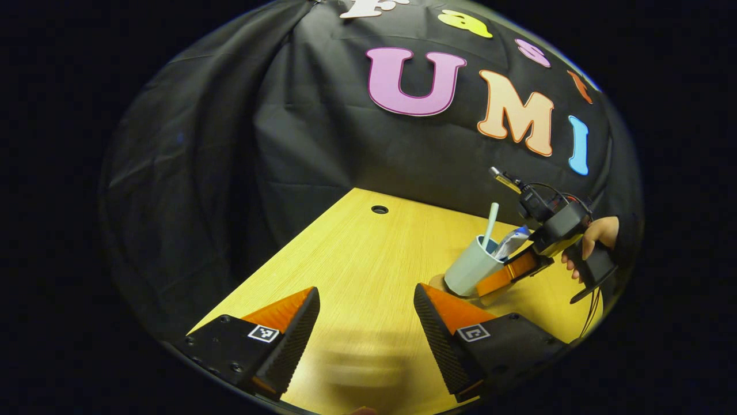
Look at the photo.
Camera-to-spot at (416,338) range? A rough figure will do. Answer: By my estimate, the spot at (416,338) is 194 mm from the camera.
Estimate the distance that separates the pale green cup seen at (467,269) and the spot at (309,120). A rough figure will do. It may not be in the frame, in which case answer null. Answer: Measured point to point, the pale green cup seen at (467,269) and the spot at (309,120) are 649 mm apart.
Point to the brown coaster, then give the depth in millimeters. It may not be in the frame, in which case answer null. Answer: (436,282), 301 mm
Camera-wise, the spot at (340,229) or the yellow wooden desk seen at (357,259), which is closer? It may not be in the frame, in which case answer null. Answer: Between the spot at (340,229) and the yellow wooden desk seen at (357,259), the one closer to the camera is the yellow wooden desk seen at (357,259).
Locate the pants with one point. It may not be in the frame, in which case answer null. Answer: null
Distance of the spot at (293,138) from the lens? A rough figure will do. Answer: In this image, the depth of the spot at (293,138) is roughly 560 mm.
